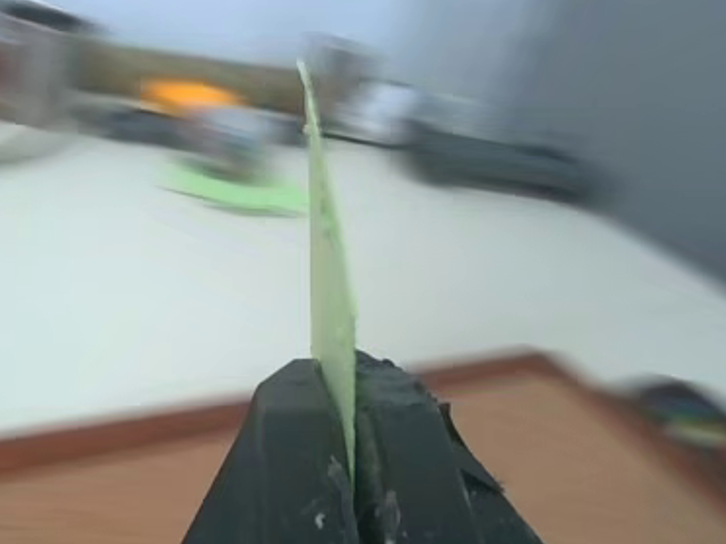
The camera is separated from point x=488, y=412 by 35.6 centimetres.
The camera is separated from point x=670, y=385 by 44.8 centimetres.
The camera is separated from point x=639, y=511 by 32.7 centimetres.
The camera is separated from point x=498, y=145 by 74.4 centimetres.
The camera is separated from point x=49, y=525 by 22.1 centimetres.
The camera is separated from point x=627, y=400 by 41.4 centimetres.
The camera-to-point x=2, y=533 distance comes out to 21.2 centimetres.
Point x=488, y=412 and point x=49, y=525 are 20.5 centimetres apart.
